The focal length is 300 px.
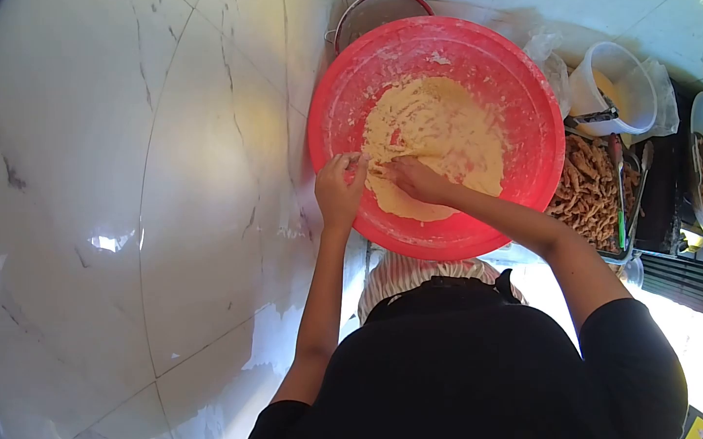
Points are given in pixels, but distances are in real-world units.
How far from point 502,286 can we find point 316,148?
360 millimetres

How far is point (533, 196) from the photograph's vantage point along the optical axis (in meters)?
0.450

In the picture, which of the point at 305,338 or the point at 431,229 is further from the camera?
the point at 431,229

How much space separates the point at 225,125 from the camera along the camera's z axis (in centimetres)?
27.4

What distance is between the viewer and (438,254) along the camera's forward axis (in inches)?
18.02

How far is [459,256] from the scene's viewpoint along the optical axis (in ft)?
1.490

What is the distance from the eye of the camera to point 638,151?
1.608 feet

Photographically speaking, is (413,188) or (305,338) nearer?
(305,338)

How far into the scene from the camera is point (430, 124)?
1.986ft

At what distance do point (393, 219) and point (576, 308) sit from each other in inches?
14.68

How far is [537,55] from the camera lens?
0.438m

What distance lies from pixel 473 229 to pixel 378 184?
21.4 cm

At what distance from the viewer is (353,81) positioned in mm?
538

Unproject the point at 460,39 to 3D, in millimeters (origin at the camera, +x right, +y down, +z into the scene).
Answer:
(194, -350, 471)

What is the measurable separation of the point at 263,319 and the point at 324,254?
135mm

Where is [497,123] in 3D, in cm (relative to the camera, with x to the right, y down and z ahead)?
(31.3, -21.6, 57.7)

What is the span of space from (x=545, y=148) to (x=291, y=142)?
0.442m

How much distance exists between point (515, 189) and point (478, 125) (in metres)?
0.175

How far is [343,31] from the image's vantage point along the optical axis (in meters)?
0.504

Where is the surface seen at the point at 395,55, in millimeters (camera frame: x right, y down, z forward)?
(77, -330, 533)
